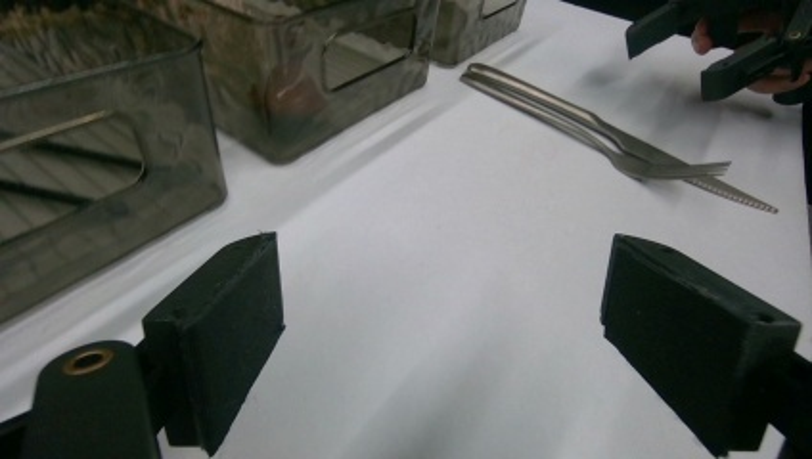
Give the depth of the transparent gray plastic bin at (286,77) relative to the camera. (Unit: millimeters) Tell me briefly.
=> 199 millimetres.
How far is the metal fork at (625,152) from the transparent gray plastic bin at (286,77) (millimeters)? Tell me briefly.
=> 223 millimetres
